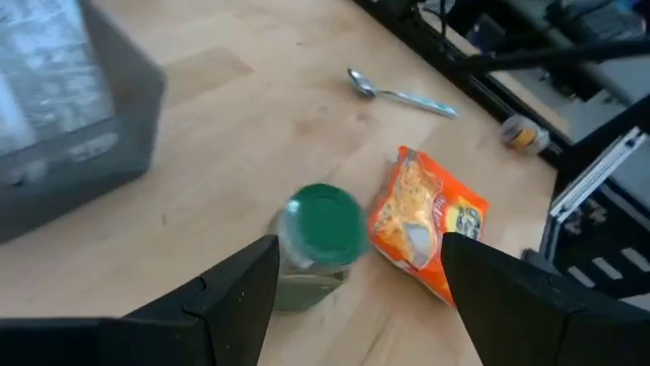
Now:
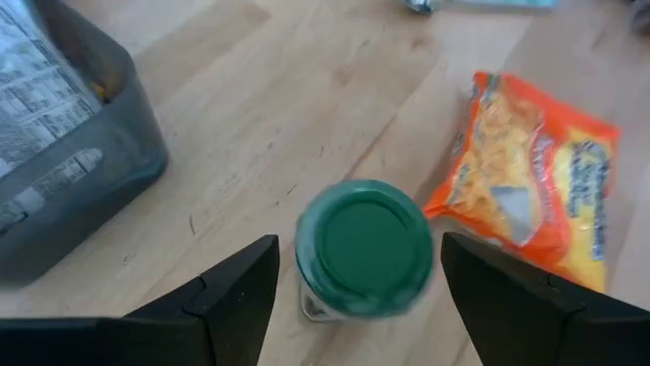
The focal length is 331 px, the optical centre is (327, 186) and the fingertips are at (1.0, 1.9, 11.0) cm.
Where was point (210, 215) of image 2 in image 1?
[183, 213]
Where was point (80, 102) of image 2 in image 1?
[100, 98]
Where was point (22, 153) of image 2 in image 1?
[48, 127]
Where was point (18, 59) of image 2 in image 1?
[67, 55]
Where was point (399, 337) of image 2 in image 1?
[327, 328]
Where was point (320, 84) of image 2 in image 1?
[283, 130]
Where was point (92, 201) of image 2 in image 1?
[81, 185]
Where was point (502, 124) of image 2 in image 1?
[414, 183]
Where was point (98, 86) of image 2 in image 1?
[117, 90]
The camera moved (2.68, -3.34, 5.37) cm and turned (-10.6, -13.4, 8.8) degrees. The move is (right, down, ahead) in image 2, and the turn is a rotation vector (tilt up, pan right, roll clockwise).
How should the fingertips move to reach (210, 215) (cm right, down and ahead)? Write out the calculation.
Same point in image 1: (183, 213)
Lens distortion: small
Without the rotation = (183, 213) rotated by (10.6, 13.4, -8.8) degrees = (269, 166)
Disparity in x = 269 - 210 = 59 px
Pixels from centre = 269 - 327 = -58 px
Depth = (focal length × move right - pixels from centre × move ahead) / disparity = (331 × 2.68 - (-58) × 5.37) / 59 = (887.08 - (-311.46)) / 59 = 1198.54 / 59 = 20.3 cm
Right of the camera = (x - centre x) × depth / focal length = (210 - 327) × 20.3 / 331 = -7.2 cm
Down from the camera = (y - centre y) × depth / focal length = (215 - 186) × 20.3 / 331 = 1.8 cm
From the fingertips = (right, down, depth) - fingertips = (-7.2, 1.8, 20.3) - (1.0, 1.9, 11.0) = (-8.2, -0.1, 9.3) cm
If I closed now, would that point be between the fingertips? no
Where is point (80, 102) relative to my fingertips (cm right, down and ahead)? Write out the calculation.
Same point in image 1: (100, 98)
Lens distortion: small
Without the rotation = (100, 98) rotated by (10.6, 13.4, -8.8) degrees = (177, 73)
Disparity in x = 177 - 80 = 97 px
Pixels from centre = 177 - 327 = -150 px
Depth = (focal length × move right - pixels from centre × move ahead) / disparity = (331 × 2.68 - (-150) × 5.37) / 97 = (887.08 - (-805.5)) / 97 = 1692.58 / 97 = 17.4 cm
Right of the camera ≈ -13.2 cm
Down from the camera ≈ -4.5 cm
From the fingertips = (right, down, depth) - fingertips = (-13.2, -4.5, 17.4) - (1.0, 1.9, 11.0) = (-14.2, -6.4, 6.4) cm
If I closed now, would that point be between the fingertips? no
